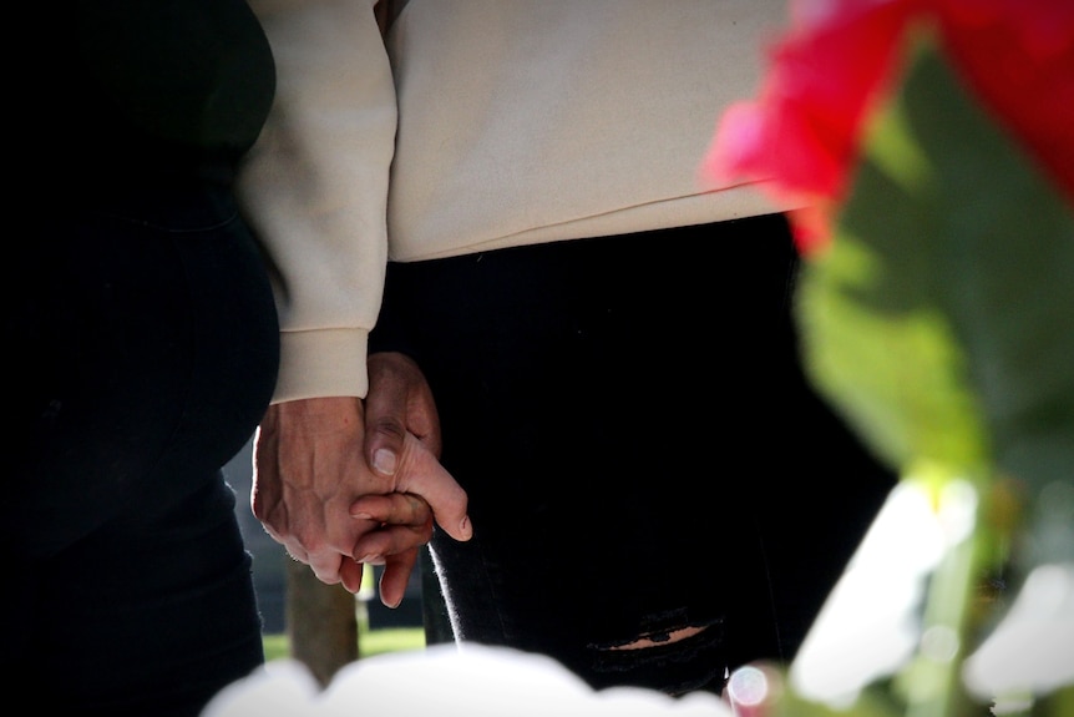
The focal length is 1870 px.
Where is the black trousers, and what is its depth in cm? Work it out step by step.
Pixel: (636, 448)
Edges: (490, 253), (789, 657)
Span in the image = sqrt((789 - 490)**2 + (657 - 253)**2) = 503 px
Physical span ~ 46.3 cm
Depth = focal length * physical span / span in the image = 1870 * 46.3 / 503 = 172.1 cm
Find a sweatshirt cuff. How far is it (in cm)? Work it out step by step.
Pixel: (322, 364)
Edges: (278, 375), (365, 354)
Span in the image = sqrt((365 - 278)**2 + (375 - 354)**2) = 89 px
Physical span ~ 8.2 cm
Depth = focal length * physical span / span in the image = 1870 * 8.2 / 89 = 172.3 cm
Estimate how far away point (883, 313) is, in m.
0.855
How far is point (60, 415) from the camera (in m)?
1.411
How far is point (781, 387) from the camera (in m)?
1.713
